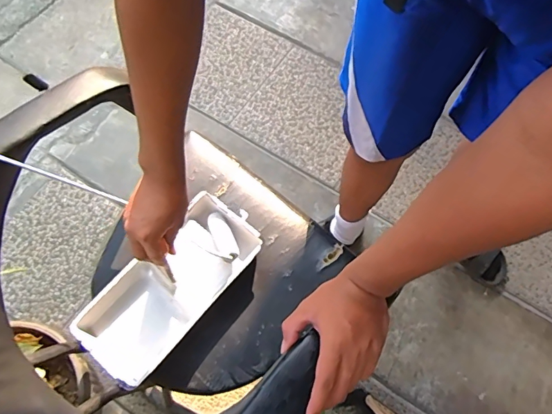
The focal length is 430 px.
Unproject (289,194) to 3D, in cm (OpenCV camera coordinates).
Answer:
(4.2, -3.9, 130.9)

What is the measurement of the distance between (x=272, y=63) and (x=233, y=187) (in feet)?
2.644

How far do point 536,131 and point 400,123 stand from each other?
0.413m

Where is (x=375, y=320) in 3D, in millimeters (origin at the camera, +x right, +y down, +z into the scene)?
(112, 129, 492)

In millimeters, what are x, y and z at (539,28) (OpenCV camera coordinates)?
(285, -194, 469)

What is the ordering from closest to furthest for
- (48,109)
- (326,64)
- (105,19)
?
(48,109)
(326,64)
(105,19)

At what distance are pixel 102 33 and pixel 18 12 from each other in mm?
386

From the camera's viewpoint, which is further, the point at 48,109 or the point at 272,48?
the point at 272,48

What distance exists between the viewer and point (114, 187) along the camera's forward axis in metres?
1.318

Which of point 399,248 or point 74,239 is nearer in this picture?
point 399,248

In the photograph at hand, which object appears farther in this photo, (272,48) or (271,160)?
(272,48)

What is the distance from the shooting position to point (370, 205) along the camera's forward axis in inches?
39.86

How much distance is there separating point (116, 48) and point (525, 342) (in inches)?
67.82

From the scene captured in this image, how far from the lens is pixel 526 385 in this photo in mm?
1131

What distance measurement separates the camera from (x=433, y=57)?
1.868 feet

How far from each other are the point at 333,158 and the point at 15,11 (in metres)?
1.486

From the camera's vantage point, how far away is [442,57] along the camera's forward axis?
57.5 cm

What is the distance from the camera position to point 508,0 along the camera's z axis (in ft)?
1.460

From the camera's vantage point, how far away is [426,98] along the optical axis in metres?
0.650

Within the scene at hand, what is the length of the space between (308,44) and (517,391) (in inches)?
49.59

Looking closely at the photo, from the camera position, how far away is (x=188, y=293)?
2.445 feet

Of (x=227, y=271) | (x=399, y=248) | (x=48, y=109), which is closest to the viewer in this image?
(x=399, y=248)

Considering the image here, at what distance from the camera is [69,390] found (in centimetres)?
93.9
